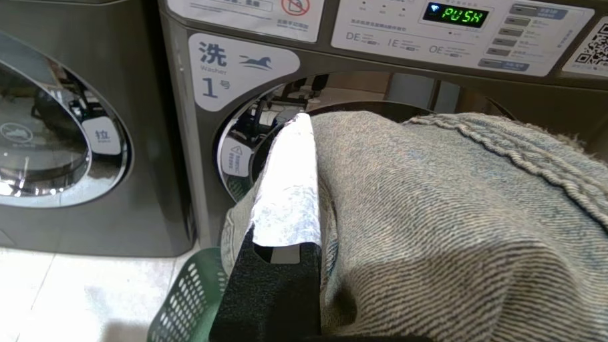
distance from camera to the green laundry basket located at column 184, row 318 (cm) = 102.2
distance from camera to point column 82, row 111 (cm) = 71.8
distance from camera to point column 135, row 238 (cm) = 112.6
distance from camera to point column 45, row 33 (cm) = 58.0
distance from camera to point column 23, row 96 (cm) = 70.3
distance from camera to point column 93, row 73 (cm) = 64.8
